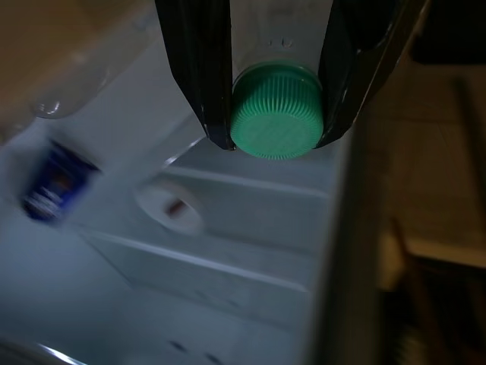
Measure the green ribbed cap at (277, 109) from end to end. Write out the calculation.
True size ≈ 2.9 cm
Endpoints: (277, 63), (277, 158)
Size in the image = 158 - 63 = 95 px
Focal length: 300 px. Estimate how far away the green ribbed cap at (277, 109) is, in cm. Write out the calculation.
Distance from the camera = focal length · true size / size in the image = 300 · 2.9 / 95 = 9.2 cm
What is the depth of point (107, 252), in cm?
51.5
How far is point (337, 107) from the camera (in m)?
0.08
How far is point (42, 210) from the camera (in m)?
0.40
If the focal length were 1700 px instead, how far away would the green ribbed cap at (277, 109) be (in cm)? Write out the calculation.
Distance from the camera = focal length · true size / size in the image = 1700 · 2.9 / 95 = 51.9 cm
